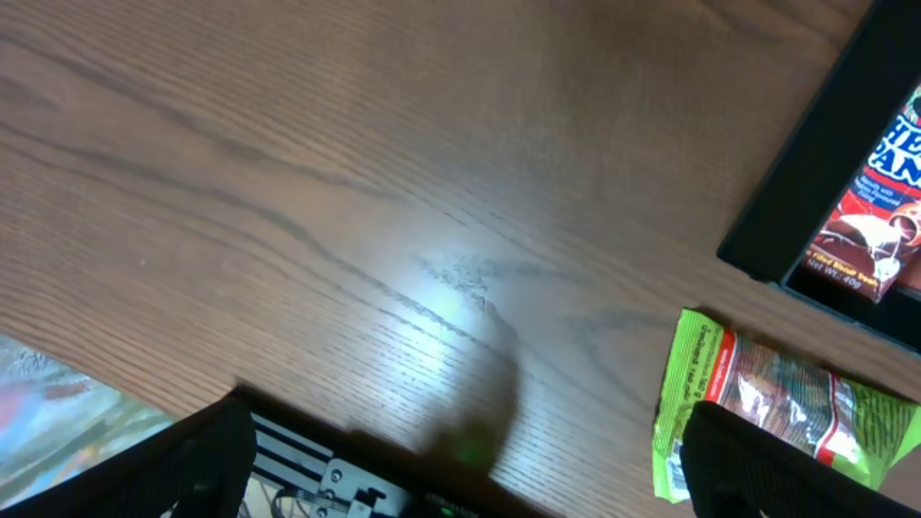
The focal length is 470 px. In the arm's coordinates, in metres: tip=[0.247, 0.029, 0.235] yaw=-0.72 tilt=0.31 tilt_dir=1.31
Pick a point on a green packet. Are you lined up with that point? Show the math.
Green packet: pixel (852, 425)
Spot straight below the gripper: (509, 245)
Error right in the picture ≈ 0.219 m
Error up in the picture ≈ -0.100 m
Picture right, in the arm's axes = (cos(yaw), sin(yaw)) = (cos(-0.72), sin(-0.72)) = (0.752, -0.659)
Picture up, in the arm's axes = (-sin(yaw), cos(yaw)) = (0.659, 0.752)
Move = error right * picture right + error up * picture up = 0.219 * (0.752, -0.659) + (-0.100) * (0.659, 0.752) = (0.099, -0.220) m
Goal = tip + move = (0.247, 0.029) + (0.099, -0.220) = (0.346, -0.191) m
Distance to move = sqrt(0.099^2 + (-0.220)^2) = 0.241 m
Lined up (within 0.02 m)? 0.241 >= 0.02, so no
